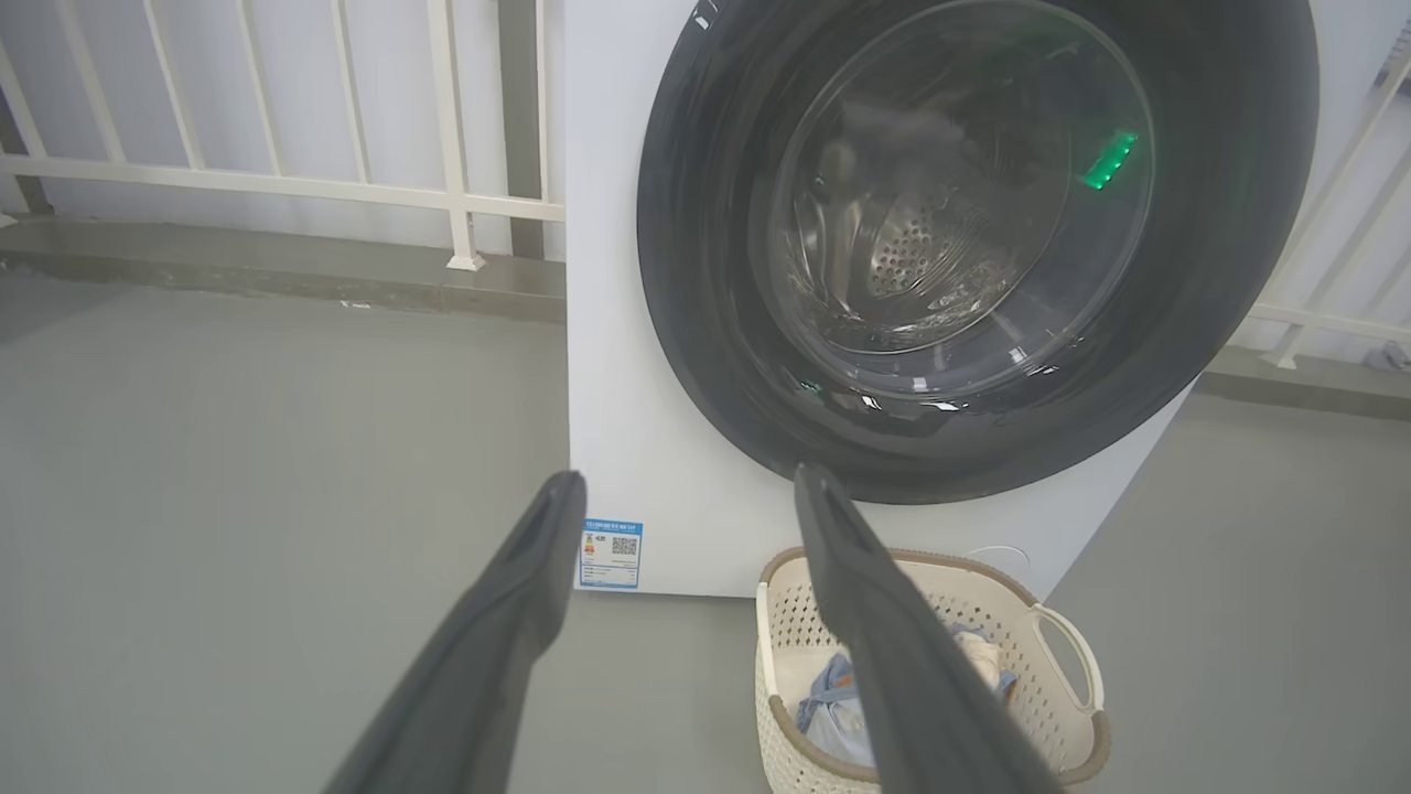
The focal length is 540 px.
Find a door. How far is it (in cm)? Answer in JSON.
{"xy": [707, 253], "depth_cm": 39.1}
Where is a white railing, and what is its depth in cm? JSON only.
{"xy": [275, 181], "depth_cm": 108.7}
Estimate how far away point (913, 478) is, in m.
0.49
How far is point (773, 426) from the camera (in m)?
0.46
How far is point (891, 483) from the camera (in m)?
0.49
